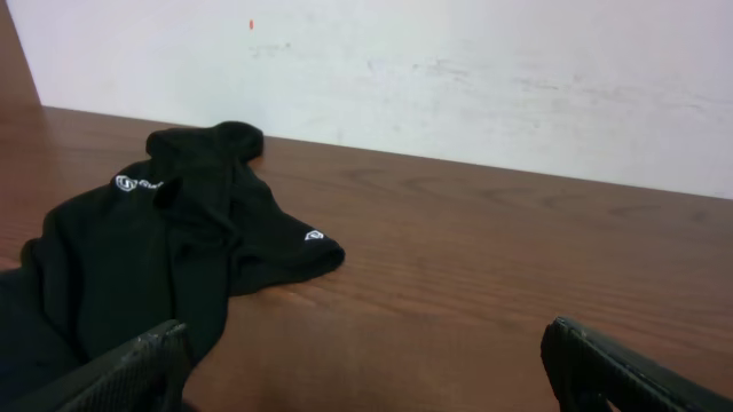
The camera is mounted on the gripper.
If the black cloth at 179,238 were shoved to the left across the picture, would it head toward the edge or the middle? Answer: the edge
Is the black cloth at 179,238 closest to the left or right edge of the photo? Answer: left
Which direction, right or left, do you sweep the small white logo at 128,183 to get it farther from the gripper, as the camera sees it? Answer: left
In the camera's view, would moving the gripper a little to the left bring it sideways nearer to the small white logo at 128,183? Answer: yes
